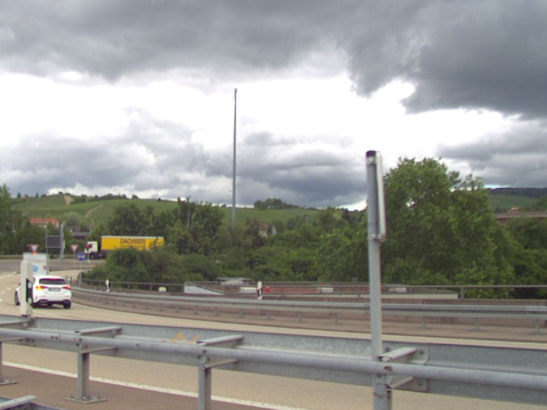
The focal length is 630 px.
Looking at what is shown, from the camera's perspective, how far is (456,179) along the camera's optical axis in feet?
214

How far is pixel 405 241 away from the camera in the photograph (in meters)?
64.4

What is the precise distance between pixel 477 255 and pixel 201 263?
31.4 meters

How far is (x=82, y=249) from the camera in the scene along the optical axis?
150 feet

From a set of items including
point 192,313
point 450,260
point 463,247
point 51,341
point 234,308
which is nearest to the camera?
point 51,341

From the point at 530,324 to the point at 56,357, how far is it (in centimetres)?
1254

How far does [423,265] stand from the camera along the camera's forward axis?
74.4m

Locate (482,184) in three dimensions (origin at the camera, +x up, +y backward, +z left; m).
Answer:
(1.63, -63.60, -18.76)

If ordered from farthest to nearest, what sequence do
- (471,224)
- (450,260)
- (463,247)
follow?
(450,260)
(463,247)
(471,224)

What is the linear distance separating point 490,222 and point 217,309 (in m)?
45.0

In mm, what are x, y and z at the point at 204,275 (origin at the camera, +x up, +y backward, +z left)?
(-8427, -77873, 8584)

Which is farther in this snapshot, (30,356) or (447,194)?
(447,194)

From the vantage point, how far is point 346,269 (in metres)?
65.5

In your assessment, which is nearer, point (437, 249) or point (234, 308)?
point (234, 308)

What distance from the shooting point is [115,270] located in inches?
2607

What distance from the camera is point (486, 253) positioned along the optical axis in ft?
207

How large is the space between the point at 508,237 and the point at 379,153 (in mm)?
67013

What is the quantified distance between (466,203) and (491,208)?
3324 millimetres

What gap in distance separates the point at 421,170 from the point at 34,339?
2475 inches

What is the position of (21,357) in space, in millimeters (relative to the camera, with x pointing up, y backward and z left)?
(-2091, -8398, 3565)

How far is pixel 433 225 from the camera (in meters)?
61.7

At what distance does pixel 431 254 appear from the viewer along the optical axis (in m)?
73.8

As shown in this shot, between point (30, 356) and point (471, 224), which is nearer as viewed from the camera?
point (30, 356)
